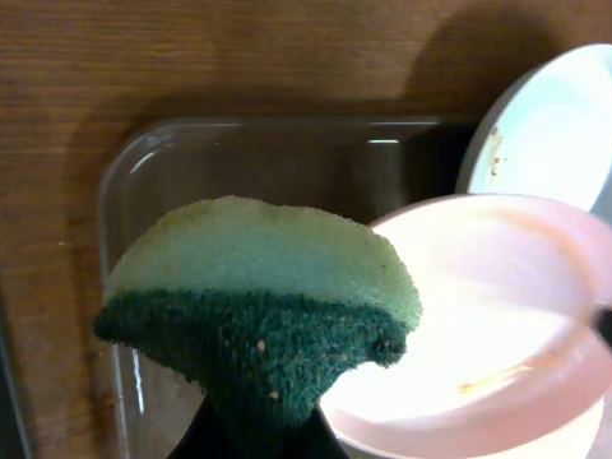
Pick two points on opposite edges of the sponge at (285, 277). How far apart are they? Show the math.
Real size ≈ 4.1 cm
Opposite edges: (198, 383), (337, 215)
Apparent size = √((337 − 198)² + (383 − 215)²) = 218 px
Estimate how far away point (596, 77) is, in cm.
29.8
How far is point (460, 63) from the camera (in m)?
0.282
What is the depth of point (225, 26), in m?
0.226
